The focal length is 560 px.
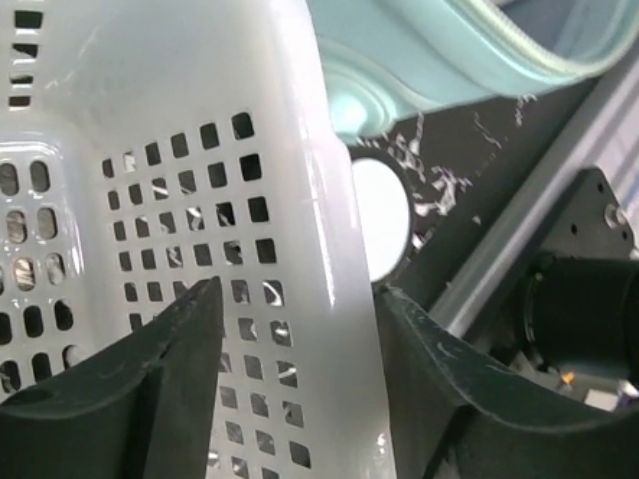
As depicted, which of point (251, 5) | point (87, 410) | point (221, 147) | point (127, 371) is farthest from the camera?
point (221, 147)

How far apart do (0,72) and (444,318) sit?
0.741 ft

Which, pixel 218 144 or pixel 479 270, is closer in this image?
pixel 218 144

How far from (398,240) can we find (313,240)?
3.62 inches

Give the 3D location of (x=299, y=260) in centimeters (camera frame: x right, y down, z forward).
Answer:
(-0.5, 0.5, 12.8)

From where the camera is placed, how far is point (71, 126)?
187mm

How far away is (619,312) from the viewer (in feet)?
0.867

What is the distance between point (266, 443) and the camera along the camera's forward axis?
0.158 m

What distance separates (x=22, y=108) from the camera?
178mm

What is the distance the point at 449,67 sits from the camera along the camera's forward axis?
0.520ft

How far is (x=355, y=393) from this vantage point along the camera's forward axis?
131mm

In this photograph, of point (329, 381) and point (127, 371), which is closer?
point (127, 371)

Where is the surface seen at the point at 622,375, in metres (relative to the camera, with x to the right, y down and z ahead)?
(0.146, 0.065, 0.271)

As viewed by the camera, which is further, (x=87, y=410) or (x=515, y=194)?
(x=515, y=194)

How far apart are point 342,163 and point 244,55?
3.3cm

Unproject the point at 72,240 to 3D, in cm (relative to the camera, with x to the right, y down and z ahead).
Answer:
(-8.6, 0.0, 19.5)

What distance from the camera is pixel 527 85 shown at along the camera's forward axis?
6.21 inches

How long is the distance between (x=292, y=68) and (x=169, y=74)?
4.2cm

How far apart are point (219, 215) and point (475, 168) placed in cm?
19.6

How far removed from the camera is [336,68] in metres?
0.192

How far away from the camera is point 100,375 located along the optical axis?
8.3cm

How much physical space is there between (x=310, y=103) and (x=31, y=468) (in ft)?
0.315

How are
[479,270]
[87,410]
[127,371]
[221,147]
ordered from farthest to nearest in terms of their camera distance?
1. [479,270]
2. [221,147]
3. [127,371]
4. [87,410]
